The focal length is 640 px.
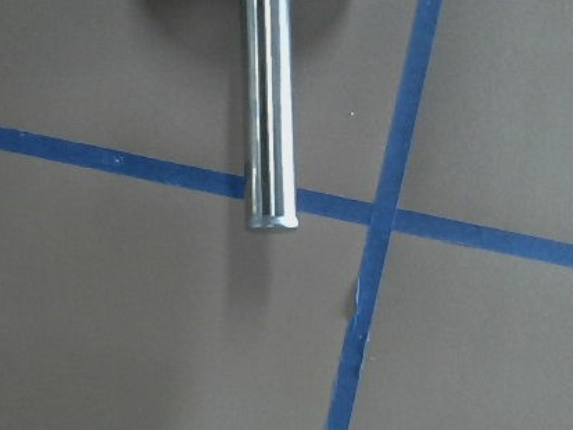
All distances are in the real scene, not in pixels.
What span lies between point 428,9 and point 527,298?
0.437 ft

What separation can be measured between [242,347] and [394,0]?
0.539 feet

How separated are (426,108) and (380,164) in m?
0.031

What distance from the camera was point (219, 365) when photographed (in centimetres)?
27.7

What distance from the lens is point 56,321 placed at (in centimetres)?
27.1

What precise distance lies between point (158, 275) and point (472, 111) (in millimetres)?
154

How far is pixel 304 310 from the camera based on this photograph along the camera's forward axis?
281mm

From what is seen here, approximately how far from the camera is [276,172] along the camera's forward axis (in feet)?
0.745

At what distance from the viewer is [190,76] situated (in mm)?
279

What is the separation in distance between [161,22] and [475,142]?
14.6 cm

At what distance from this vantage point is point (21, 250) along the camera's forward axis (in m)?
0.271

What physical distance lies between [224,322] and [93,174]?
0.086 meters

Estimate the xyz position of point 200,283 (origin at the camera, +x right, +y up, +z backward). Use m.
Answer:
(-0.038, -0.030, -0.277)

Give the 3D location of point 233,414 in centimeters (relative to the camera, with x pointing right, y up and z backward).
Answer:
(-2.3, -8.7, -27.6)

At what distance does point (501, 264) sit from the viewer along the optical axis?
28.9 centimetres

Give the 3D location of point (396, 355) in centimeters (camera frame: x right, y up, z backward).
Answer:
(4.8, -6.2, -28.3)

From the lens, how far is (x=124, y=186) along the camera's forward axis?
275mm

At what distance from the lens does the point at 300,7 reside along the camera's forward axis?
0.933 feet
